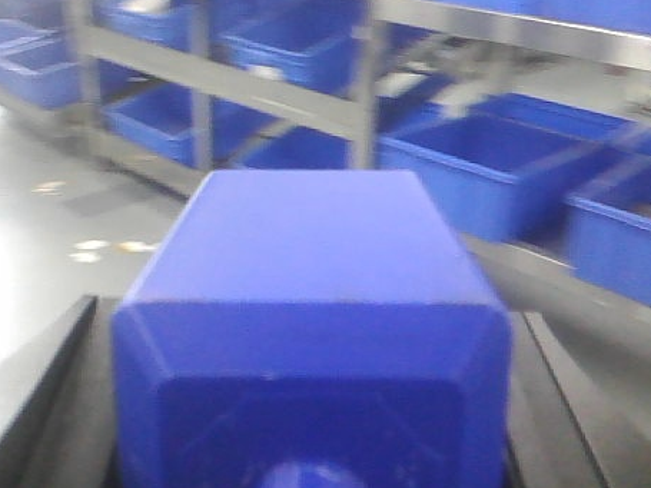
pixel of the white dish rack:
not found
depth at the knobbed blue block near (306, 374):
0.07 m
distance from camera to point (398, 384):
0.07 m
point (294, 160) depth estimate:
2.22 m
